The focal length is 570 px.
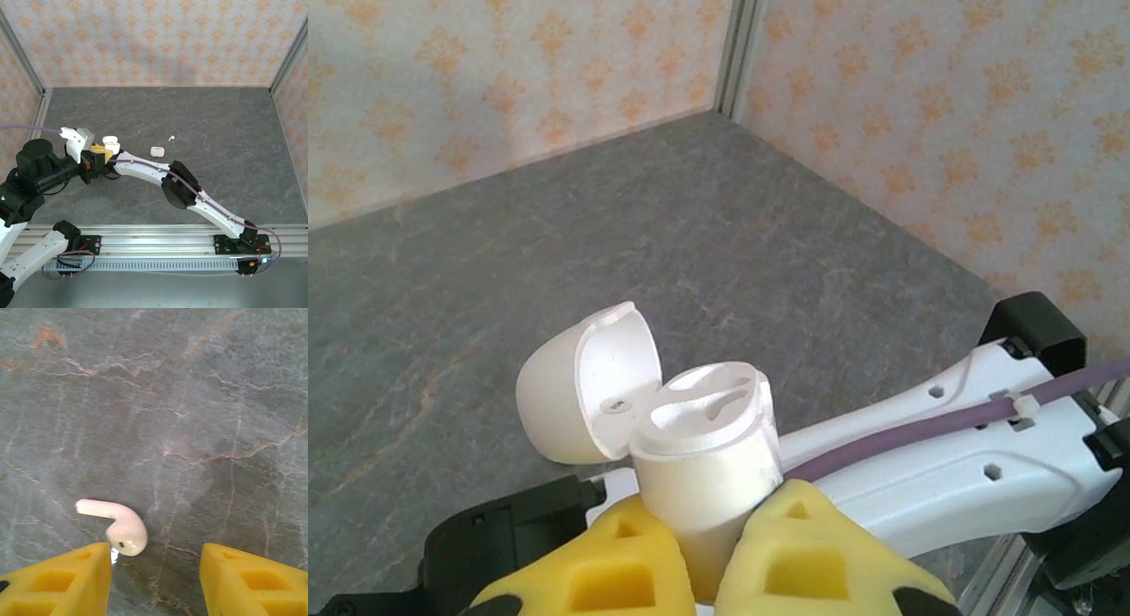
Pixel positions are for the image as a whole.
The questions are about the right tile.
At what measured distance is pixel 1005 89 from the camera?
28.46 inches

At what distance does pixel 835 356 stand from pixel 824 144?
17.35 inches

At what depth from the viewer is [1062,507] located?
201 mm

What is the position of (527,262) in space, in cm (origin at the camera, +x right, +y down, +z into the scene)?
(-21.6, -5.1, 64.0)

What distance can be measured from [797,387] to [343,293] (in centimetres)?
46.6

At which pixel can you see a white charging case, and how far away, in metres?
[702, 447], 0.079 metres

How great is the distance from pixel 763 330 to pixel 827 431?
1.386 ft

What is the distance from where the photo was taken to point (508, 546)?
0.623 feet

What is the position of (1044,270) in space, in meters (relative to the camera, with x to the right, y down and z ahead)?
(0.438, -0.051, 0.780)

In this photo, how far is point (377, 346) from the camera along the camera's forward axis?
52.2 centimetres

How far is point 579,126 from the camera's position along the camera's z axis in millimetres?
826

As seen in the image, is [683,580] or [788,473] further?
[788,473]

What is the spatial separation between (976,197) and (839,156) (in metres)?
0.223

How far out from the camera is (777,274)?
2.331 feet

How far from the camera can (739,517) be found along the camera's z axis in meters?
0.082

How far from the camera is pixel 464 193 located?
2.316 feet

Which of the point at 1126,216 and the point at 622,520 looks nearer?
the point at 622,520
